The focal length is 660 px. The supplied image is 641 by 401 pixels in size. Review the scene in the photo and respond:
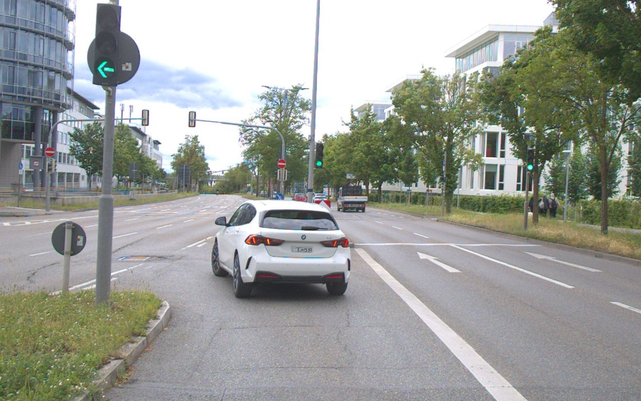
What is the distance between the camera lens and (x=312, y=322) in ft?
28.4

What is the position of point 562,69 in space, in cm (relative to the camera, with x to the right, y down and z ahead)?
(844, -434, 2301)

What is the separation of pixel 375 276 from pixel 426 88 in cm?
3603

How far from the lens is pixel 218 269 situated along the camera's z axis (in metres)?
14.2

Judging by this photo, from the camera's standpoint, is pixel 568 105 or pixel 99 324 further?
pixel 568 105

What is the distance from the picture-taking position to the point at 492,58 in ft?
253

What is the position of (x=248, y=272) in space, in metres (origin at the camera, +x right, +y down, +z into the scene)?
(-1.05, 0.99, 9.66)

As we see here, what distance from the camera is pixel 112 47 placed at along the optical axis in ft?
24.2

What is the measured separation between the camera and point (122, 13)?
7.46 metres

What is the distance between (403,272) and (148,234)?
1342 centimetres

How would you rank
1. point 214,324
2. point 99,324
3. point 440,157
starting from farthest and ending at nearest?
point 440,157 > point 214,324 > point 99,324

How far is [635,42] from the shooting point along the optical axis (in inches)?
670

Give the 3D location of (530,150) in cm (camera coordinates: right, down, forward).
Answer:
(838, -189, 2637)

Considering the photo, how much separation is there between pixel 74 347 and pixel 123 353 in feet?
1.49

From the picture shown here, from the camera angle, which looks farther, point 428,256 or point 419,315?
point 428,256

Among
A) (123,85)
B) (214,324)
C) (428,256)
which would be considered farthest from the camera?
(428,256)

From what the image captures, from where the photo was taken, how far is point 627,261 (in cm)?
1643

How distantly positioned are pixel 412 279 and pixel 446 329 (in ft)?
16.3

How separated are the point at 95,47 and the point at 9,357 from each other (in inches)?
144

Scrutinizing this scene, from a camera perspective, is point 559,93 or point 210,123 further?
point 210,123

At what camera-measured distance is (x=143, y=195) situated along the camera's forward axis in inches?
3040

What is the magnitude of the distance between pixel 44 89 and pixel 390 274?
70456 millimetres

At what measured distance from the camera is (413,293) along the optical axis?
437 inches
